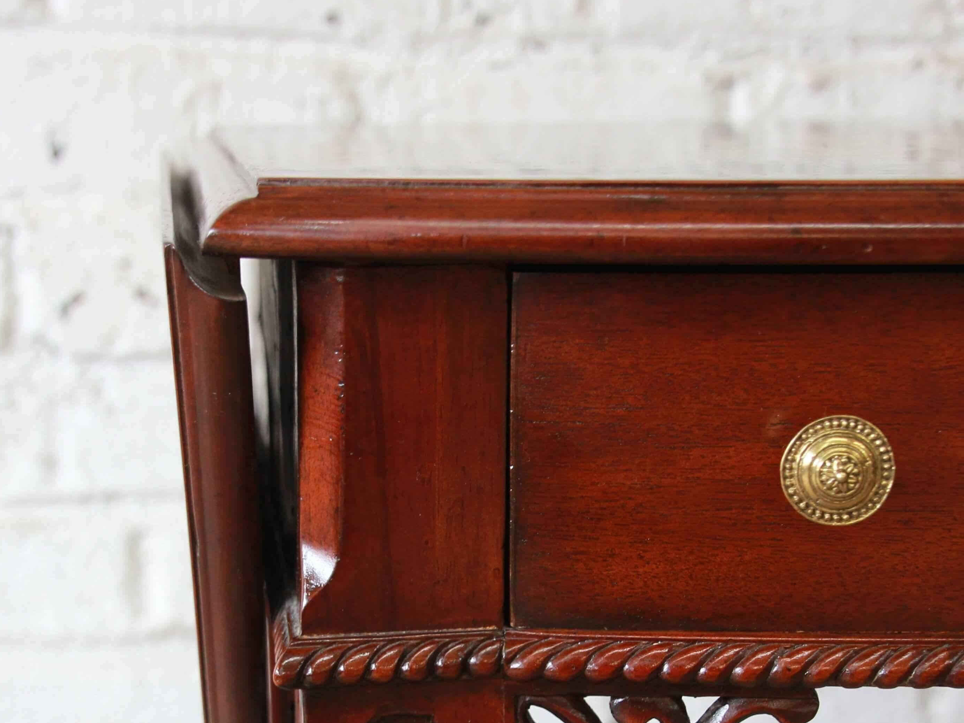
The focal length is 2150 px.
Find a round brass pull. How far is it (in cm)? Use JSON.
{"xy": [837, 471], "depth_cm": 54.2}
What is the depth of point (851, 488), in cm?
54.3
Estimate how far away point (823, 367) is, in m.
0.539
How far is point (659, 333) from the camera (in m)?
0.536
